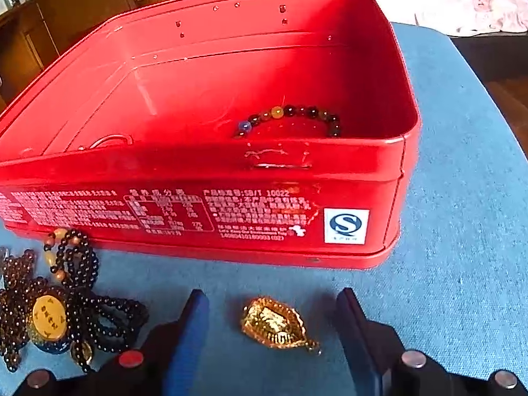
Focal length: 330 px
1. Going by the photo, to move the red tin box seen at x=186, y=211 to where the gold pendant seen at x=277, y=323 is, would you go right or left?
right
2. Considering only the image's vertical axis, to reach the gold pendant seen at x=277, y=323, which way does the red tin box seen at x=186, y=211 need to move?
down
